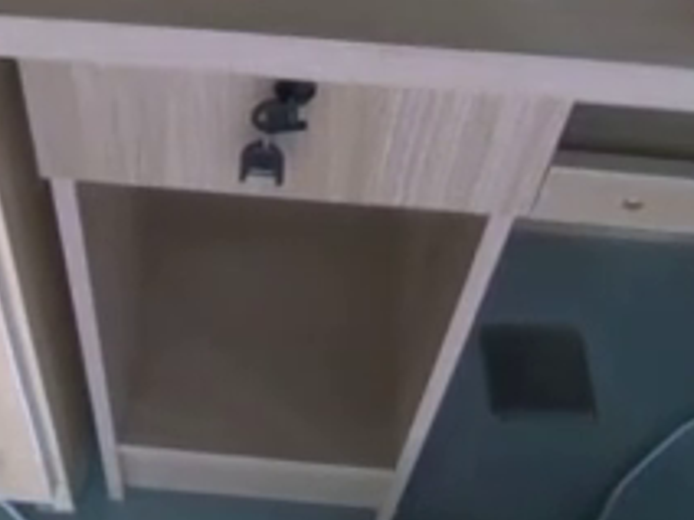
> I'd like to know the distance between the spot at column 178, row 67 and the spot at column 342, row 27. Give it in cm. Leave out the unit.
8.4
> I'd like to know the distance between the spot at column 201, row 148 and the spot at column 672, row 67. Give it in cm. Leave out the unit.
24.9
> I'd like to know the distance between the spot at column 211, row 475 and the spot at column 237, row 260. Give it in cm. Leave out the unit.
22.6
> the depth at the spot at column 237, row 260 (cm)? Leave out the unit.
112.8
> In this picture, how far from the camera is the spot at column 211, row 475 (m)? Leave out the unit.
1.047
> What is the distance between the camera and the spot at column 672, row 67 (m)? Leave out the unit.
0.545
